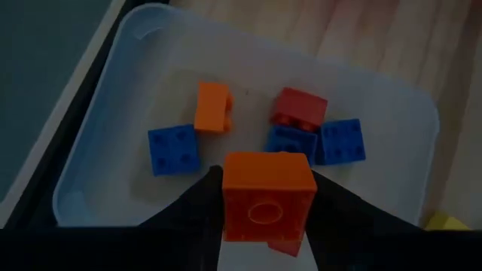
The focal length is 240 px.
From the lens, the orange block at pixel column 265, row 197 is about 8 centimetres away.
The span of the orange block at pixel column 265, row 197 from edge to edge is 3 centimetres.
